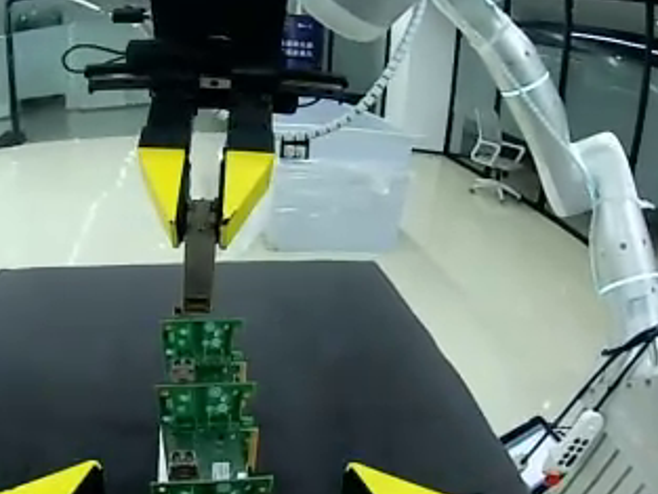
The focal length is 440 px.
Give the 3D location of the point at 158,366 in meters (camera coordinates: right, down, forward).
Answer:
(-0.201, 0.142, 0.485)

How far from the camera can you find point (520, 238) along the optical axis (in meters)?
3.652

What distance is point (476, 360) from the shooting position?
6.346ft

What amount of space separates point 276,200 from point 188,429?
223.0 centimetres

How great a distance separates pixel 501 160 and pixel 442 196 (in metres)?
0.958

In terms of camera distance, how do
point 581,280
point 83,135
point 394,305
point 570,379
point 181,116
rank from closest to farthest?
1. point 181,116
2. point 394,305
3. point 570,379
4. point 581,280
5. point 83,135

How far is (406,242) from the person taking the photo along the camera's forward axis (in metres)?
3.094

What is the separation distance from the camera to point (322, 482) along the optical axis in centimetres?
37.4

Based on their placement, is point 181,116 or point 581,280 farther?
point 581,280

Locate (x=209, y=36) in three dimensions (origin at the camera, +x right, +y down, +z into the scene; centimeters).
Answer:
(-5.6, -11.1, 20.7)

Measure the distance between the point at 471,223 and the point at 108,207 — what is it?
2957mm

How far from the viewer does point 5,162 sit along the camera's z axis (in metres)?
3.996

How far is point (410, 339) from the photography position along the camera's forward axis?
2.048ft

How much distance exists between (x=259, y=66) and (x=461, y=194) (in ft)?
15.108

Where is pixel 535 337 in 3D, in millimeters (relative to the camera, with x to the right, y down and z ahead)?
(1142, 443, 2196)

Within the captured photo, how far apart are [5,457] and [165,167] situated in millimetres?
360

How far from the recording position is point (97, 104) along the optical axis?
4.859 meters

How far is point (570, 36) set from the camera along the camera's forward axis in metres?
3.789

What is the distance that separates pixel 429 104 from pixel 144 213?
12.904ft

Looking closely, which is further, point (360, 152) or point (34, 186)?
point (34, 186)

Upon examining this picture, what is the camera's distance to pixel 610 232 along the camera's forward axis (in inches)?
25.62

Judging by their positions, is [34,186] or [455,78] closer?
[34,186]

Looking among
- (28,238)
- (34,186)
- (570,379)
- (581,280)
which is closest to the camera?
(570,379)
